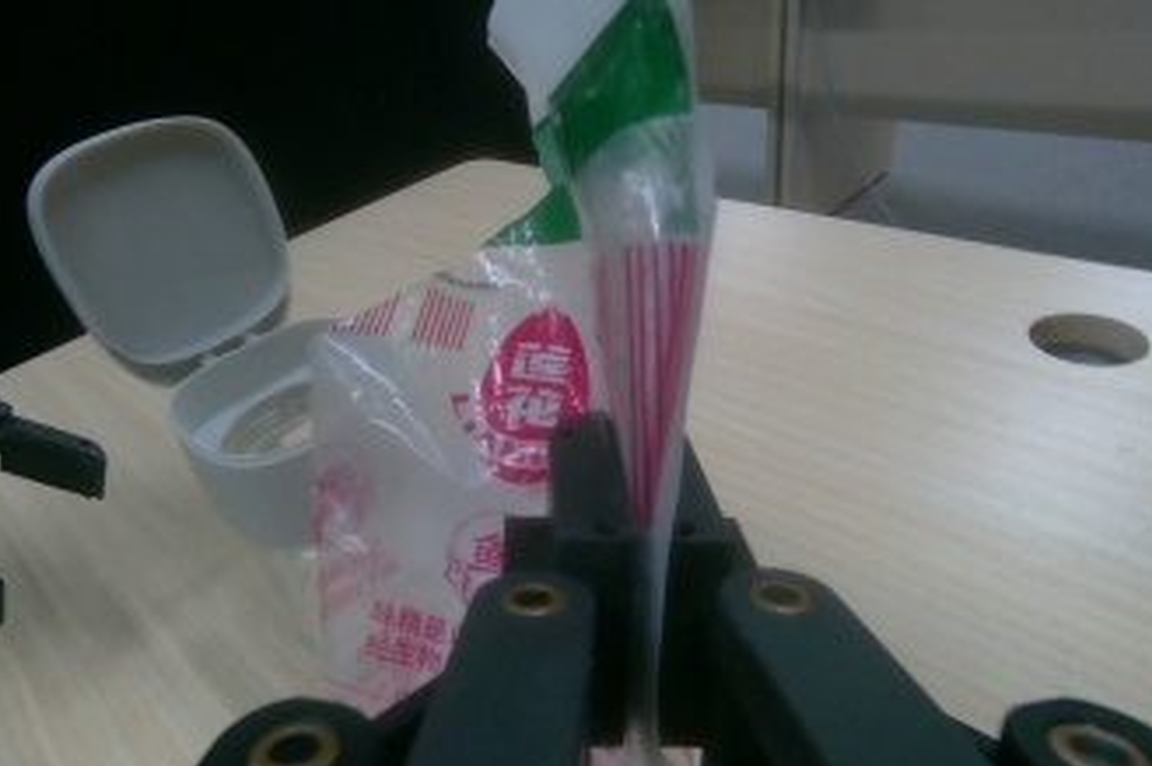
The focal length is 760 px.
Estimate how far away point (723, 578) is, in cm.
7.8
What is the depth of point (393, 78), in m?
1.064
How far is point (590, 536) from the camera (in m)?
0.079
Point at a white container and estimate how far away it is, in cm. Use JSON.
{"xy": [155, 218], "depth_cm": 24.8}
